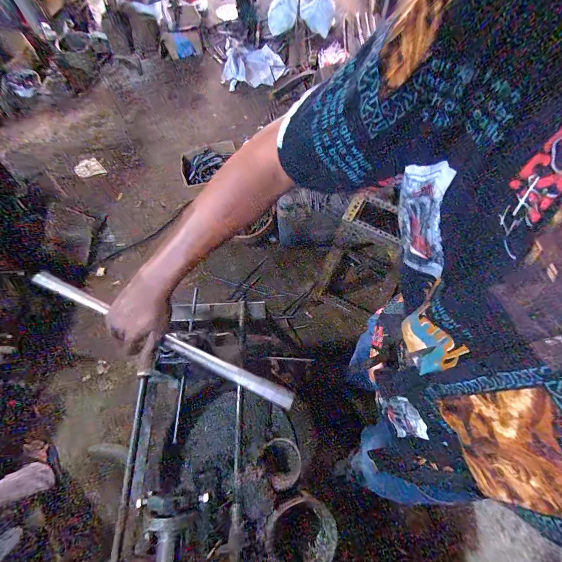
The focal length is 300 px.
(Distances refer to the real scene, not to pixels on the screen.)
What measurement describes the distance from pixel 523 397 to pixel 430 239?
148 mm

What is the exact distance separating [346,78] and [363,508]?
66.1cm

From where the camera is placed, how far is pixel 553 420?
20.0cm

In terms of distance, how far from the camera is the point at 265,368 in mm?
702

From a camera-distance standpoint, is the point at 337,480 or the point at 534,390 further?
the point at 337,480

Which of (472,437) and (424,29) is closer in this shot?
(424,29)

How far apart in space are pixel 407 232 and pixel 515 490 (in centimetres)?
25.6

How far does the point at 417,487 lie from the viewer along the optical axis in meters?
0.539

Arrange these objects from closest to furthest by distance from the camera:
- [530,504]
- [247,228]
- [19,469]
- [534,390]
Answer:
[534,390]
[530,504]
[247,228]
[19,469]

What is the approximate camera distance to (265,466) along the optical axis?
600 mm

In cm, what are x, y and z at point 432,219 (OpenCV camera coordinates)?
(13.9, -5.7, 27.4)

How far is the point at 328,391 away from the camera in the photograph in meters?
0.677

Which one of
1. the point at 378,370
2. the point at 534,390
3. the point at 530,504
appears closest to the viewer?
the point at 534,390

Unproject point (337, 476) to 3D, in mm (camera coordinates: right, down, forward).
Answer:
(109, 382, 583)

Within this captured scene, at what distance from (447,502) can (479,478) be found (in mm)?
299

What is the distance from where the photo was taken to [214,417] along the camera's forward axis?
645mm

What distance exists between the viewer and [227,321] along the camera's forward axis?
0.702 meters

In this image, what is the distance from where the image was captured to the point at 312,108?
0.927 ft

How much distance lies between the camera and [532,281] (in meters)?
0.189

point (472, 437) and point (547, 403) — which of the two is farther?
point (472, 437)

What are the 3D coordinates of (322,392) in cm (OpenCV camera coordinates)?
(9.4, 25.2, 67.8)

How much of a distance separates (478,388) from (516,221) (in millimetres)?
150

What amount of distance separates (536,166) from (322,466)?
614 millimetres
